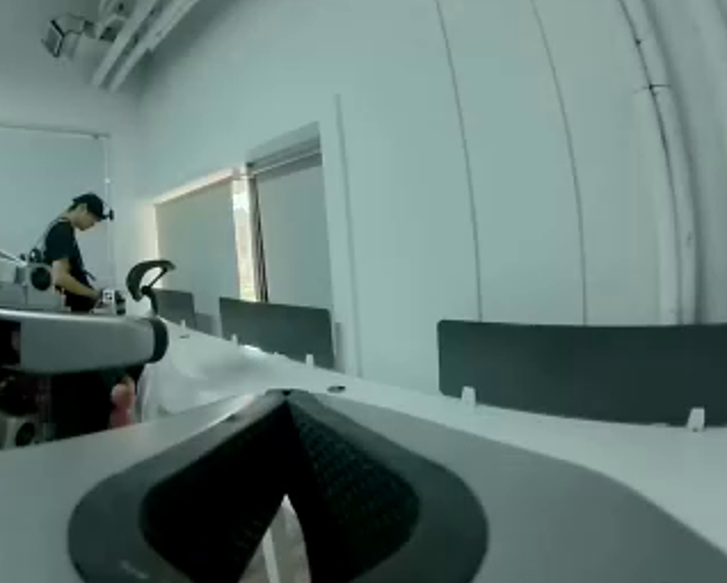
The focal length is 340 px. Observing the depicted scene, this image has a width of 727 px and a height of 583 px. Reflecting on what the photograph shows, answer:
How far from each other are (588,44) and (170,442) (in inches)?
48.15

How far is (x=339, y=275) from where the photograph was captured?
1.375m

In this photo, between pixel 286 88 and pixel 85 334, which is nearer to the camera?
pixel 85 334

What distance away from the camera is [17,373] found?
5.31 inches

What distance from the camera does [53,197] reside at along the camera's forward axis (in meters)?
1.974

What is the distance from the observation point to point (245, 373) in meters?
1.368

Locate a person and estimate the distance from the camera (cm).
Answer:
[65, 243], 156.2 cm

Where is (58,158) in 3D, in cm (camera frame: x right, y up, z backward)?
(-244.7, 100.1, -196.0)

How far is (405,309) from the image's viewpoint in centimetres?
125.4

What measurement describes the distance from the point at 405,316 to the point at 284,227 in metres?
0.922

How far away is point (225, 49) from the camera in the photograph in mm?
1628

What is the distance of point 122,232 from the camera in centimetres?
245.2

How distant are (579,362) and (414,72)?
1027mm

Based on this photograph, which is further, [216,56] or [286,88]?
[216,56]

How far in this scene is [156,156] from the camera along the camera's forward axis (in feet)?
7.432

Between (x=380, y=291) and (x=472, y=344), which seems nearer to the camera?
(x=472, y=344)

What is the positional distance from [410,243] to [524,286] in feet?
1.298

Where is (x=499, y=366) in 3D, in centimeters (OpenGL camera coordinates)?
(37.8, -21.3, -97.5)
